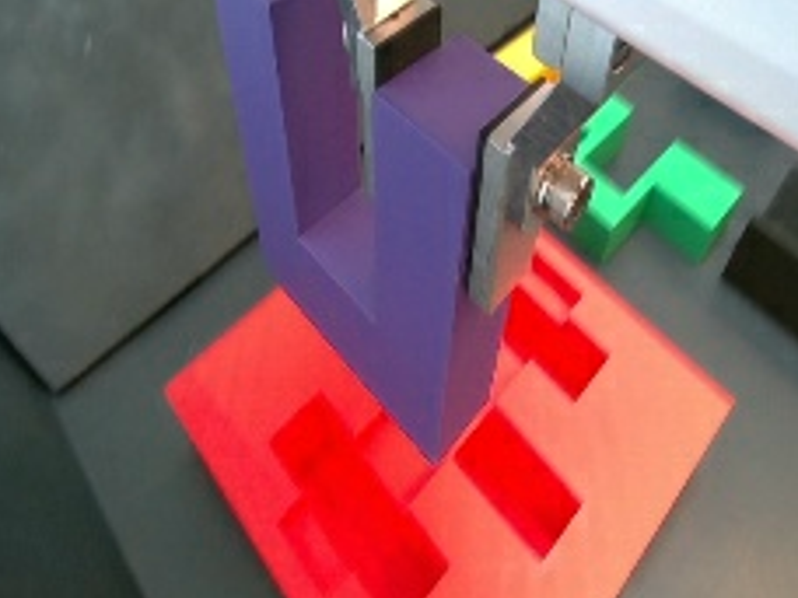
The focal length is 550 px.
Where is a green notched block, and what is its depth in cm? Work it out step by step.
Position in the image: (684, 197)
Endpoints: (595, 260), (681, 141)
Size in the image = sqrt((681 - 595)^2 + (260 - 141)^2) = 147 px
Physical size ≈ 10.8 cm
Distance = focal length * physical size / size in the image = 550 * 10.8 / 147 = 40.4 cm
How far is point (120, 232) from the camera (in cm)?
38.5
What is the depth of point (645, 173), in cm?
42.6
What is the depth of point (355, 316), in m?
0.197
